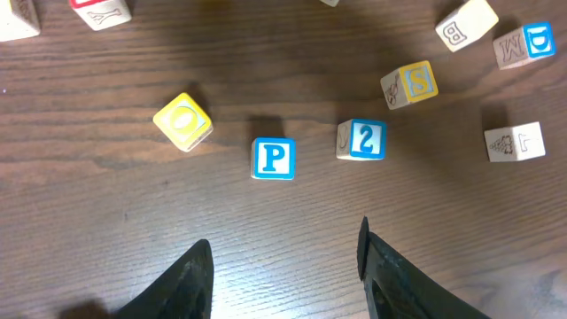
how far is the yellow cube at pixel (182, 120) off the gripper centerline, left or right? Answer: 2.7 inches left.
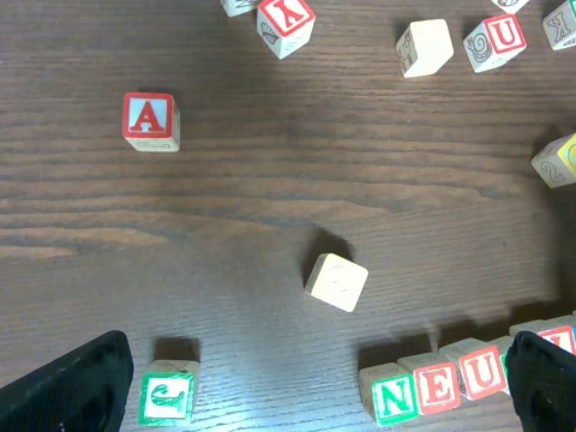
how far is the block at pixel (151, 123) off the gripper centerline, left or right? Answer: 4.1 inches left.
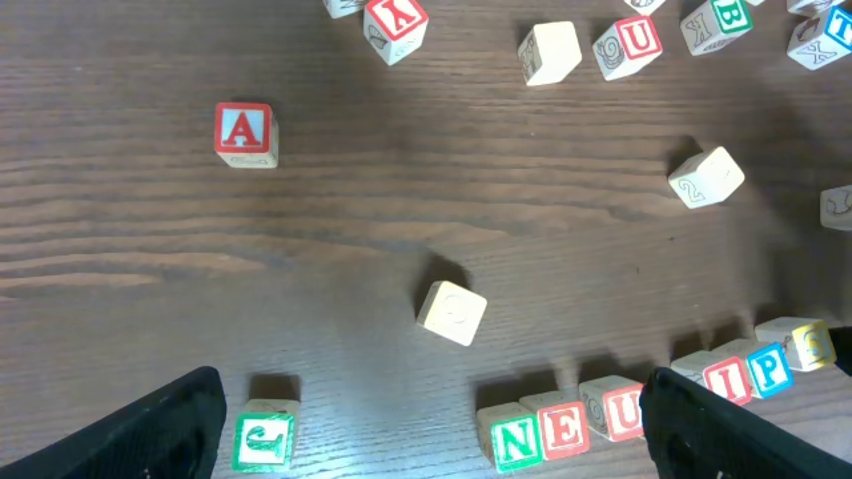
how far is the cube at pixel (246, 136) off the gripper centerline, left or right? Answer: 4.0 inches left.
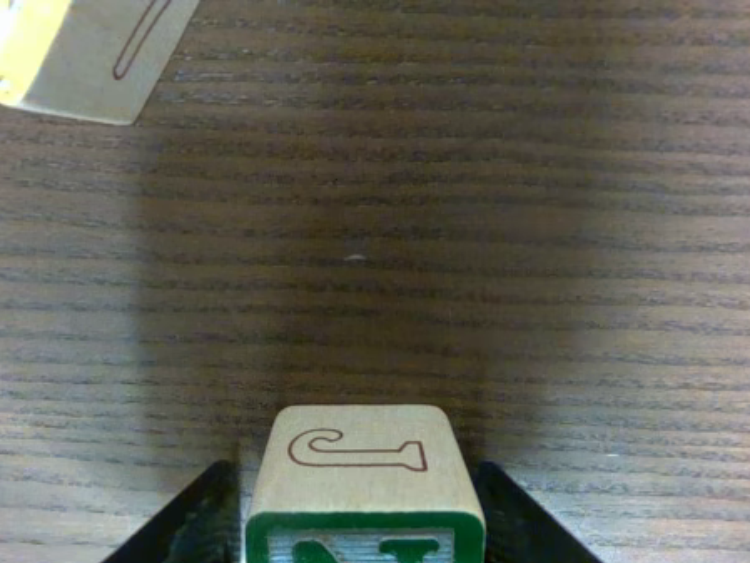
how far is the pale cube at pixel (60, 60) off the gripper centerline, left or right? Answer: 1.1 inches left.
